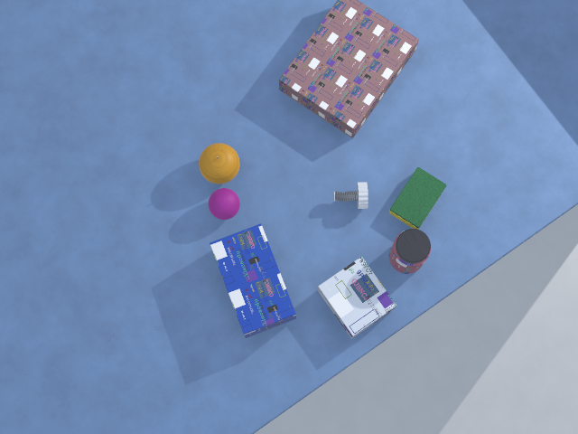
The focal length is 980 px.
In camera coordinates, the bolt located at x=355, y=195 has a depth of 174 cm.
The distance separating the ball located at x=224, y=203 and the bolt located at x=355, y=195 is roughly 23 cm.
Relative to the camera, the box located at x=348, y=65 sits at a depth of 177 cm.
